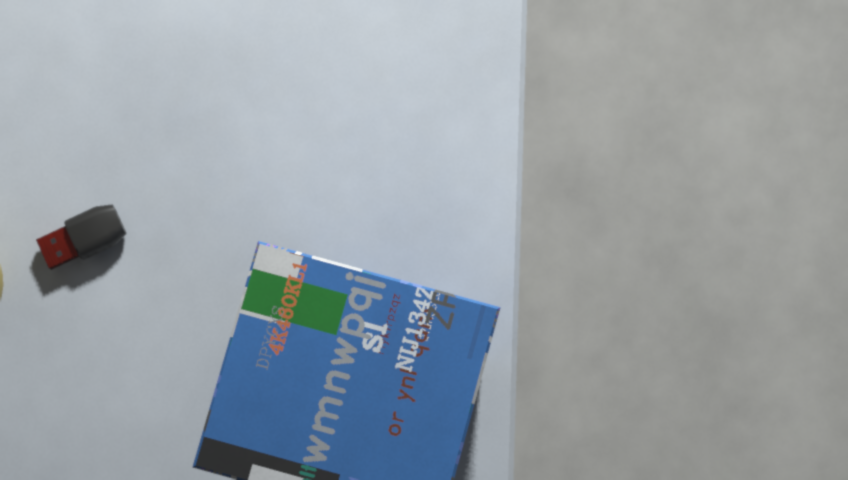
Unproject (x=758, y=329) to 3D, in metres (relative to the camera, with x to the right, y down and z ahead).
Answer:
(0.230, 0.062, 1.383)

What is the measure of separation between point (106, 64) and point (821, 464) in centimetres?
76.3

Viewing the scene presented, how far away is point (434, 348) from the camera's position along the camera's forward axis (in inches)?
21.68

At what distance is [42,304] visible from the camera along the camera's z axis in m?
0.738

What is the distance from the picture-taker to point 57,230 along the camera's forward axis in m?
0.734

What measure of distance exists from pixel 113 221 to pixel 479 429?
0.504 ft

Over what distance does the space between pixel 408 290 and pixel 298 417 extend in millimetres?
46

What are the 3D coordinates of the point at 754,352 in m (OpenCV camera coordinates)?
(0.227, 0.077, 1.380)

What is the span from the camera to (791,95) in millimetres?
1406

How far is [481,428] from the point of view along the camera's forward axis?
731mm

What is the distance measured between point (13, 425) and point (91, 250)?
7.0cm

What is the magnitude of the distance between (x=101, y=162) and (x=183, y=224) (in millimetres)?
39

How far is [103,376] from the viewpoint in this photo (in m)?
0.734

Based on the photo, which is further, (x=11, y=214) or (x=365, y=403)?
(x=11, y=214)

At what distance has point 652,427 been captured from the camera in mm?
1373

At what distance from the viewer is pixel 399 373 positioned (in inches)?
21.65

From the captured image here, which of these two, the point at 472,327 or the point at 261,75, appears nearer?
the point at 472,327

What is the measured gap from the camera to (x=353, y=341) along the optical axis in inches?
21.70

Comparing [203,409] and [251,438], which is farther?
[203,409]

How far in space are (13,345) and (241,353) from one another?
21.0 centimetres

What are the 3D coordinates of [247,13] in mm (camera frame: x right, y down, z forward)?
(-66, -85, 753)
